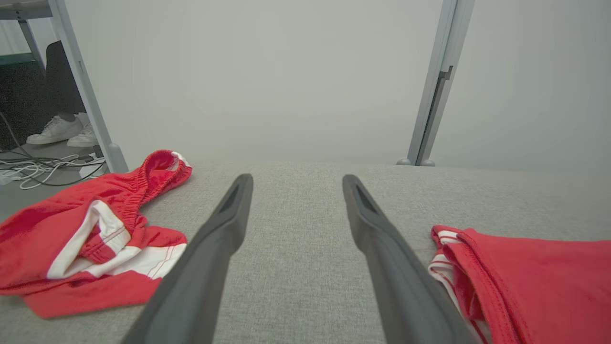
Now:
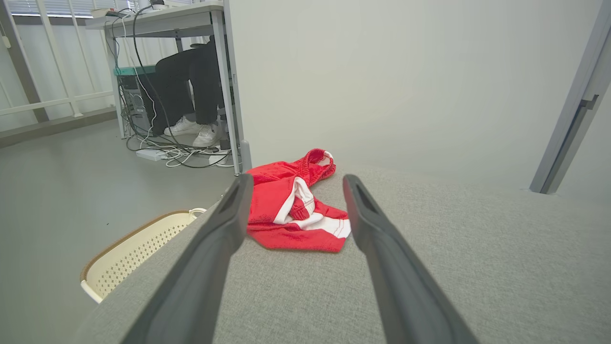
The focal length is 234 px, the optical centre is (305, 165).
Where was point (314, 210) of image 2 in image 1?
[127, 243]
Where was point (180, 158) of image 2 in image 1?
[39, 176]
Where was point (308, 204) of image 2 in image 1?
[112, 237]
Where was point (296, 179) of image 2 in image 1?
[93, 205]
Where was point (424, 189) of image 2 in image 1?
[292, 181]
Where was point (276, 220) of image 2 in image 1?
[50, 274]
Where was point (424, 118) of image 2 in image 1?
[307, 99]
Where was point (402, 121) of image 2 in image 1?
[287, 104]
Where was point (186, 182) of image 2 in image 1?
hidden
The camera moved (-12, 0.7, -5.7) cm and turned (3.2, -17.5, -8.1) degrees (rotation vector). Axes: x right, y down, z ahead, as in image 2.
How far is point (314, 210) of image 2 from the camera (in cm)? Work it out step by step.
Same point in image 1: (127, 243)
Lens distortion: small
Corrected for the turn = (127, 243) rotated by (-3.2, 17.5, 8.1) degrees = (211, 226)
Shift in x = 211 − 314 = -103 px
Pixels from centre = 211 − 305 = -94 px
Depth = (focal length × move right − pixels from centre × move ahead) / shift = (234 × (-12) − (-94) × (-5.7)) / (-103) = (-2808 − 535.8) / (-103) = -3343.8 / (-103) = 32.5 cm
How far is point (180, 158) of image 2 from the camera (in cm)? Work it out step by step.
Same point in image 1: (39, 176)
Lens distortion: too large to triangulate
Estimated depth ≈ 143.9 cm
